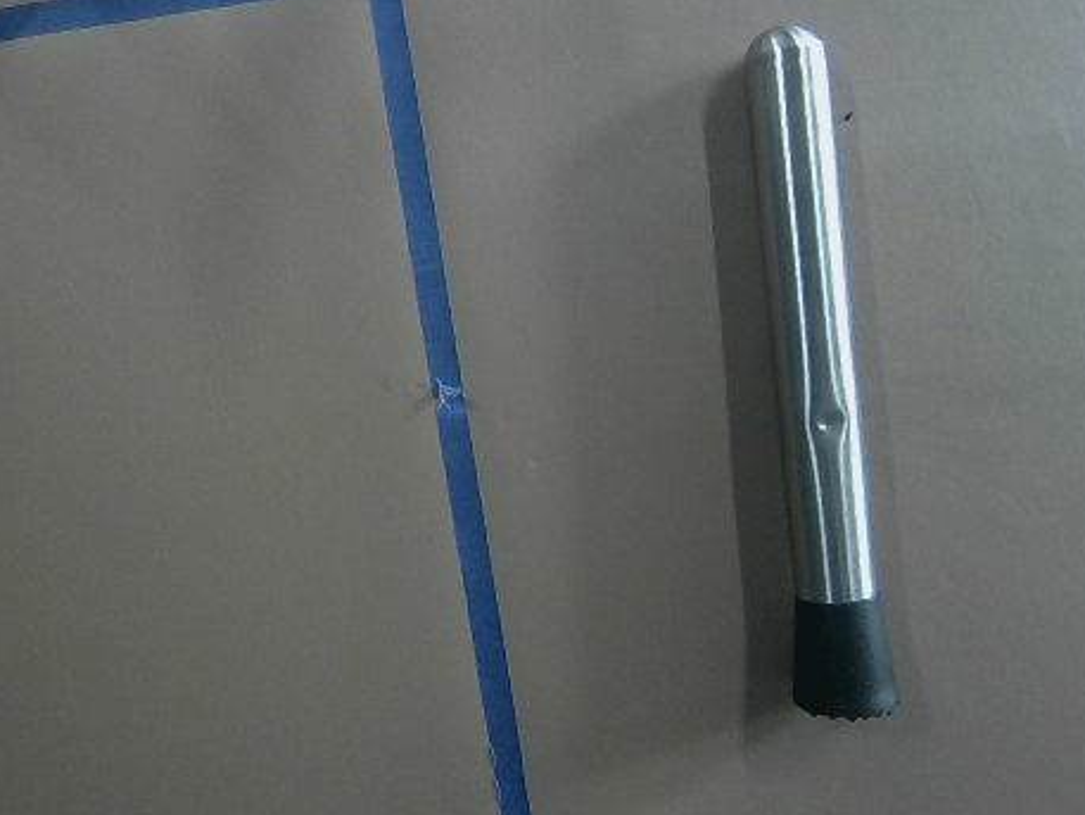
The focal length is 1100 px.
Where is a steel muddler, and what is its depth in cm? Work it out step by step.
Location: (813, 374)
Opposite edges: (772, 28), (848, 718)
Apparent size = √((848 − 772)² + (718 − 28)²) = 694 px
Real size ≈ 21.2 cm
Depth = focal length × real size ÷ apparent size = 1100 × 21.2 ÷ 694 = 33.6 cm
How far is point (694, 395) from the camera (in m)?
0.349
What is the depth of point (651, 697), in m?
0.355
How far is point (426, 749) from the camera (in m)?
0.355
